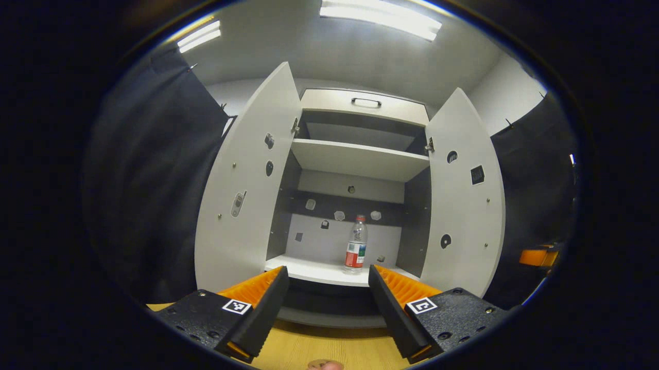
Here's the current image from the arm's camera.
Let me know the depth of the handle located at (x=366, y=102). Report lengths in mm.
Estimated at 518 millimeters.
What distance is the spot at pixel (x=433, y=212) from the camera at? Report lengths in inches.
Approximately 15 inches.
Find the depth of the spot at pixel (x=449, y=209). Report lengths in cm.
32 centimeters or so.
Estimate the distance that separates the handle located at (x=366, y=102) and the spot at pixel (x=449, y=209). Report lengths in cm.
Estimated: 49 centimeters.
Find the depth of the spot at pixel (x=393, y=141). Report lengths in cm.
It's roughly 64 centimeters from the lens.
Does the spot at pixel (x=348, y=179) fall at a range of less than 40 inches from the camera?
yep
